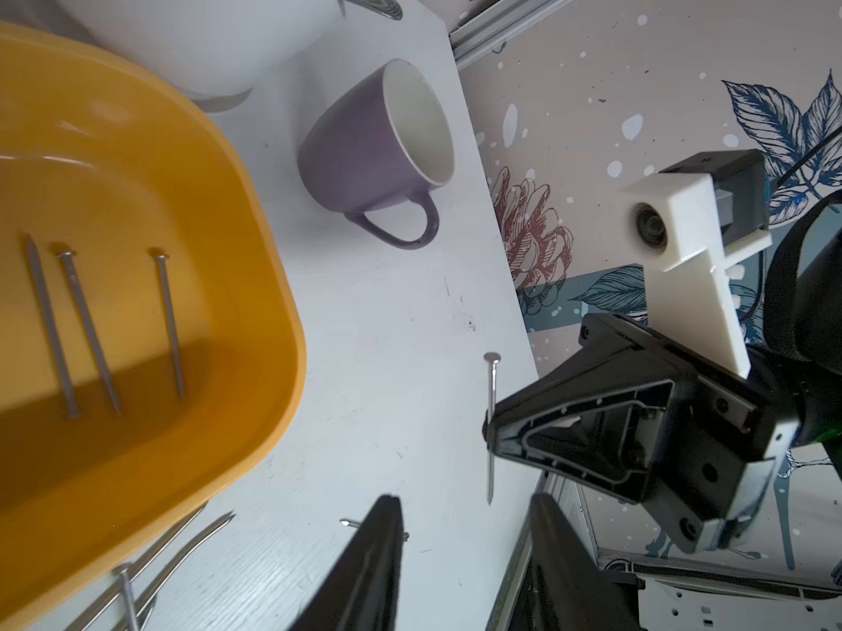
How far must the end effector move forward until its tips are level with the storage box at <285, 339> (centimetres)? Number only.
9.3
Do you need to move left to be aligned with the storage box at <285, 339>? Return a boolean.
True
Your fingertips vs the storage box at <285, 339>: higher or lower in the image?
Lower
